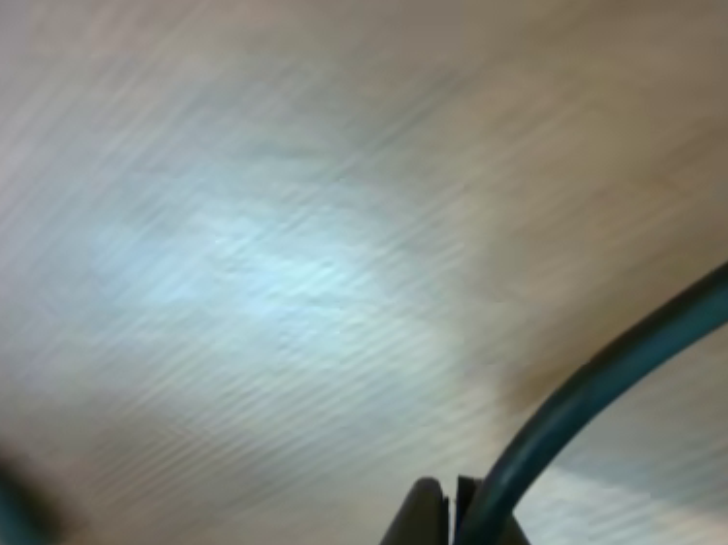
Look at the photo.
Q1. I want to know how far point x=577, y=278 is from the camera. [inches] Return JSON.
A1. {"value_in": 3.7}

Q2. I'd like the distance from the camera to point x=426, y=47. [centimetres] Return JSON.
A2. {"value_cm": 9.4}

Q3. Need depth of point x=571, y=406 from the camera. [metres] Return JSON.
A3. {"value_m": 0.081}

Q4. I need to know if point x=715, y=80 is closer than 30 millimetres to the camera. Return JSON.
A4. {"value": false}

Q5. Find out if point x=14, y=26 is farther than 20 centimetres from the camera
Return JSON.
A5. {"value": false}

